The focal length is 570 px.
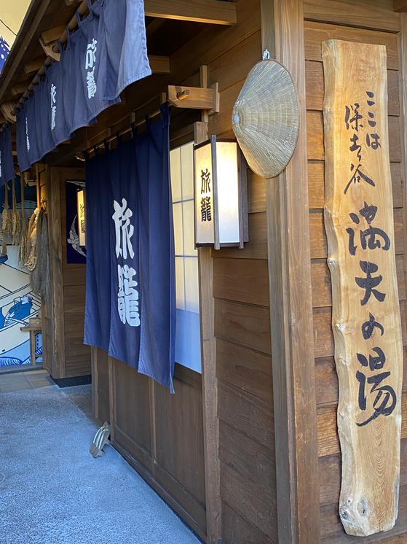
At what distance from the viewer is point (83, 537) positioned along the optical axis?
3.74m

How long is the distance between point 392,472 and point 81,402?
491 centimetres

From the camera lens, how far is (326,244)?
2.66 m

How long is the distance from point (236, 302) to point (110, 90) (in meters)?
1.30

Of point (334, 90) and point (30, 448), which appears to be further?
point (30, 448)

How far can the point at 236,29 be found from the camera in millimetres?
2972

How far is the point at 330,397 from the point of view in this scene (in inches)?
106

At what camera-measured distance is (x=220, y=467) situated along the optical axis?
340cm

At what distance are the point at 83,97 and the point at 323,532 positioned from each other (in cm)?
243

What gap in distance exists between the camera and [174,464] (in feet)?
13.2

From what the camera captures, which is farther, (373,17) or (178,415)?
(178,415)

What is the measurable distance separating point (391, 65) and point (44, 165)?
5839mm

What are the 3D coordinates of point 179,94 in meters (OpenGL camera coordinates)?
(-0.13, 0.97, -3.07)

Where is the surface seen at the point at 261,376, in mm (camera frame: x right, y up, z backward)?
(290, -519, -2888)

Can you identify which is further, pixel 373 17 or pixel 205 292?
pixel 205 292

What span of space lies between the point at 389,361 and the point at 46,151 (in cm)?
265

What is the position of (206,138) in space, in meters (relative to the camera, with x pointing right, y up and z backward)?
(0.02, 0.77, -3.26)

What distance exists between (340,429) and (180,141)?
6.69 feet

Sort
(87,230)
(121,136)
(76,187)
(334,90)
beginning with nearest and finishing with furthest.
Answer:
(334,90) → (121,136) → (87,230) → (76,187)

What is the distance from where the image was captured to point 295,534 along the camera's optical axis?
262 cm

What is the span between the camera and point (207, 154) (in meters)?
3.00

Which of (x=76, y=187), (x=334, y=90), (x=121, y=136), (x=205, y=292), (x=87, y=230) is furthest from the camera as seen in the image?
(x=76, y=187)

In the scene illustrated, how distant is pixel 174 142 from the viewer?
12.5 ft
